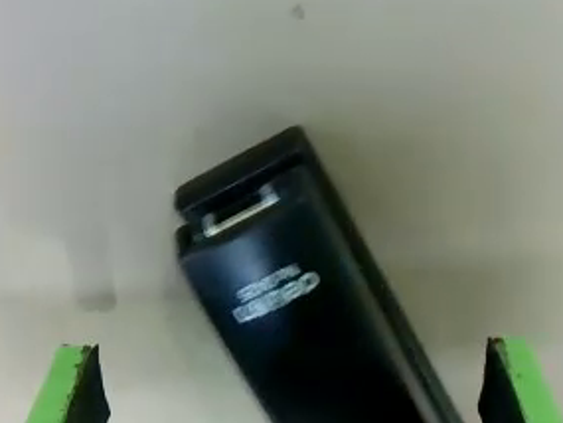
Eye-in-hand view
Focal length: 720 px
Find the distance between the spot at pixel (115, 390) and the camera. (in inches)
Estimated at 6.7in.
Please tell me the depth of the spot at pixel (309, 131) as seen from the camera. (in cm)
Around 14.0cm.
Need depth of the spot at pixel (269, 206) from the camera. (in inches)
It's 4.5in away.
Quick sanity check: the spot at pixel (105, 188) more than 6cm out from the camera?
Yes
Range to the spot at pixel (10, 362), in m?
Depth: 0.169m.
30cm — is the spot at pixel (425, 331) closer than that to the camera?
Yes
